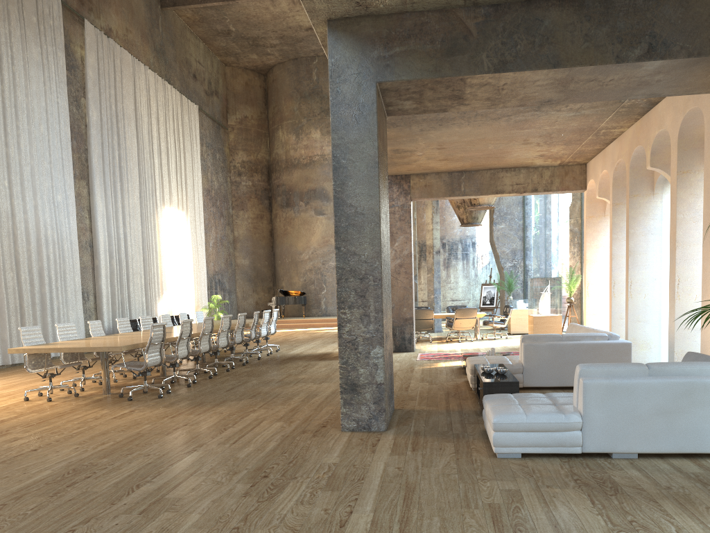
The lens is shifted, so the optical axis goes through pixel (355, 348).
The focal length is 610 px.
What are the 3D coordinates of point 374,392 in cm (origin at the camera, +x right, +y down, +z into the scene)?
(19, 42, 588)

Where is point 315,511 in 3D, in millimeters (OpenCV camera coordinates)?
(-243, 1009, 3778)

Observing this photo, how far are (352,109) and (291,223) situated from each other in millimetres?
22201

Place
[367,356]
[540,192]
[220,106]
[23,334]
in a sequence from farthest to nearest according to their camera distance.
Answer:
1. [220,106]
2. [540,192]
3. [23,334]
4. [367,356]

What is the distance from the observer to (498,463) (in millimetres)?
4682

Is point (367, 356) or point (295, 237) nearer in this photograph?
point (367, 356)

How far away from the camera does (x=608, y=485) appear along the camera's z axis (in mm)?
4093

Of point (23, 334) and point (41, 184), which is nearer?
point (23, 334)

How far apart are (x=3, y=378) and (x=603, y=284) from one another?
1195cm

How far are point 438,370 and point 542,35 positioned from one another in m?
5.75

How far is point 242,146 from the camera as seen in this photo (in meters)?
27.6

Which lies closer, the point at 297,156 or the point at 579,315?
the point at 579,315

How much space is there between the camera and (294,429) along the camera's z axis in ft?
20.1

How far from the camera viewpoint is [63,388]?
28.3 feet

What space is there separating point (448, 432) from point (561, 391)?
105 inches

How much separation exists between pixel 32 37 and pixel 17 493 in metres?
13.4

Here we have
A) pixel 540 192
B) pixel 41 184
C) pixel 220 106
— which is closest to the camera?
pixel 540 192

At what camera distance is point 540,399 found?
5.28 m

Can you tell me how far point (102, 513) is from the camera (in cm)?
388

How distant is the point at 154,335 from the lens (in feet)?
27.2

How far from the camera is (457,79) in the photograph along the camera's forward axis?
5.59m

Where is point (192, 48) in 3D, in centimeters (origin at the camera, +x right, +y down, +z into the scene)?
(-624, -1151, 2340)

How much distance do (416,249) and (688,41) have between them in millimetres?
14926
